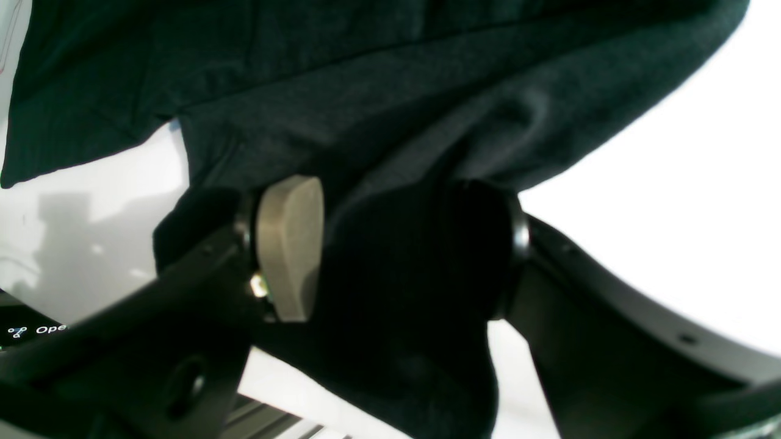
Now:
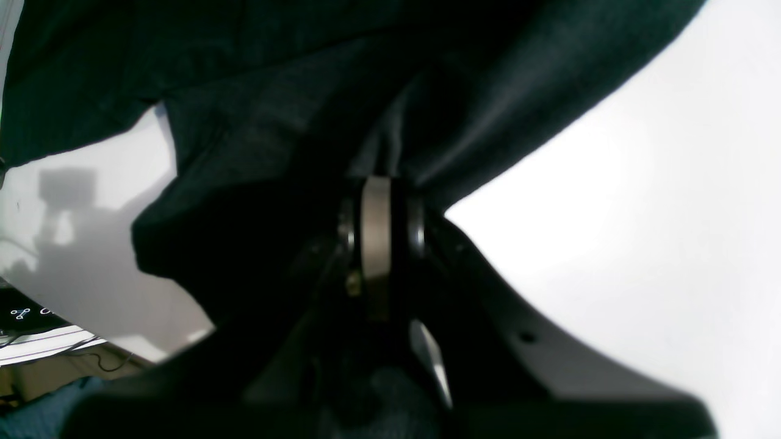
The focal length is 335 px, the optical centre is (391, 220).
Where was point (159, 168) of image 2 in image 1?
[173, 179]
